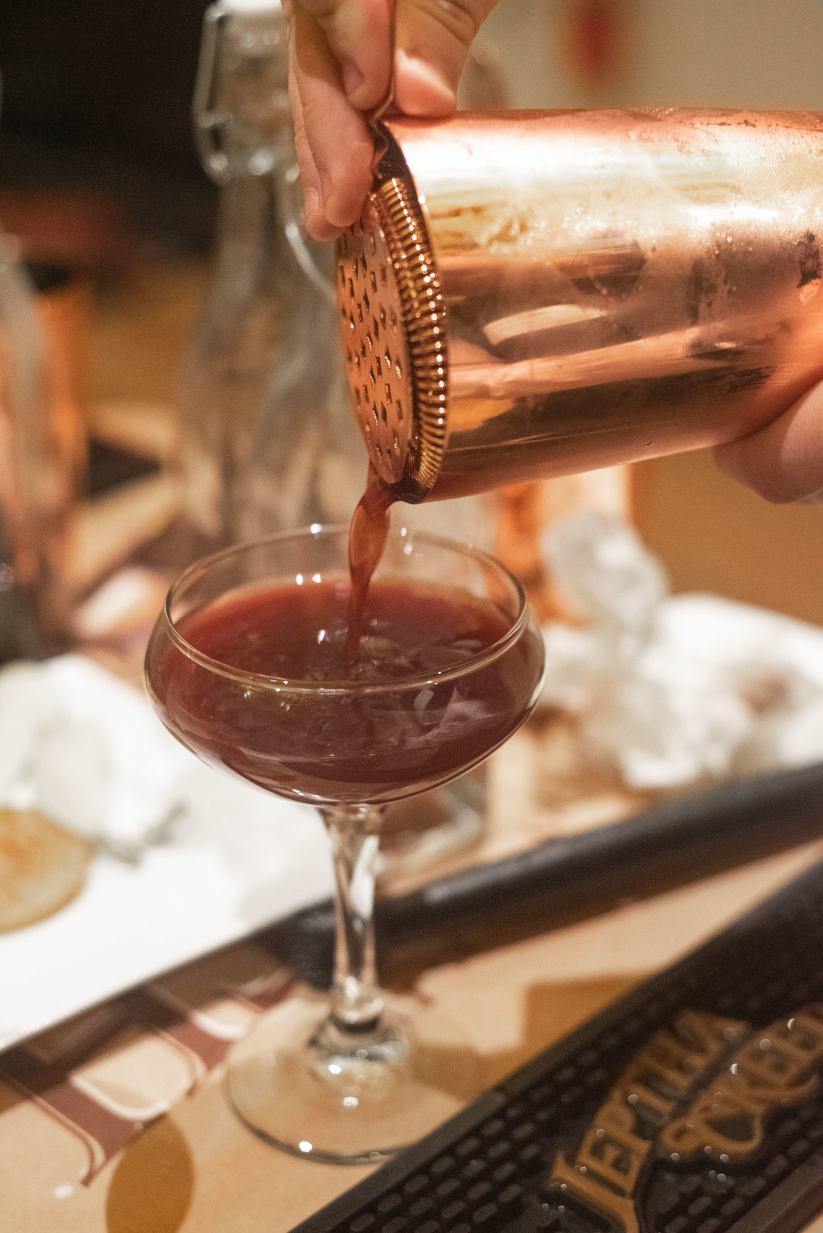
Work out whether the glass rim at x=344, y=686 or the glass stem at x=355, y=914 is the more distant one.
The glass stem
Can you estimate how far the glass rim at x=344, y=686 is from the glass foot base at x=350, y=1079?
Approximately 13 centimeters
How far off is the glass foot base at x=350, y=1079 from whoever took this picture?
Approximately 46 centimeters
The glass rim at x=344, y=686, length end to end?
Approximately 8 centimeters
